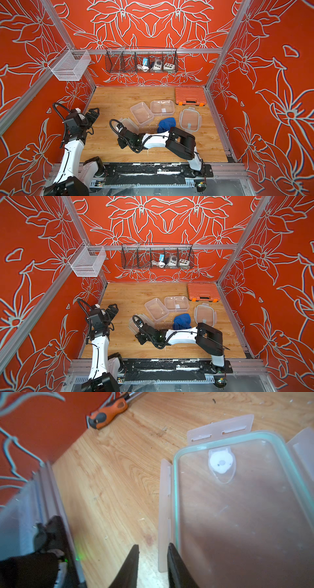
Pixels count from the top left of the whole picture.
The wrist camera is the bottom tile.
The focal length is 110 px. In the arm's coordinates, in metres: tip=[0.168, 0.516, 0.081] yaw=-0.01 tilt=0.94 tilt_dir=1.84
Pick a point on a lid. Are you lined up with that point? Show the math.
Lid: at (238, 510)
Going straight down, the gripper lands at: (170, 546)
Gap right in the picture ≈ 0.087 m
Gap up in the picture ≈ 0.039 m
Picture right, in the arm's axes = (cos(yaw), sin(yaw)) = (cos(-0.01), sin(-0.01)) = (1.000, -0.010)
Picture up, in the arm's axes = (-sin(yaw), cos(yaw)) = (0.010, 1.000)
Move = gap right * picture right + gap up * picture up = 0.087 * (1.000, -0.010) + 0.039 * (0.010, 1.000) = (0.087, 0.038) m
Target = tip + move = (0.168, 0.516) + (0.087, 0.038) = (0.255, 0.554) m
Distance to move = sqrt(0.087^2 + 0.038^2) = 0.095 m
Lined up (within 0.02 m)? 0.095 >= 0.02, so no
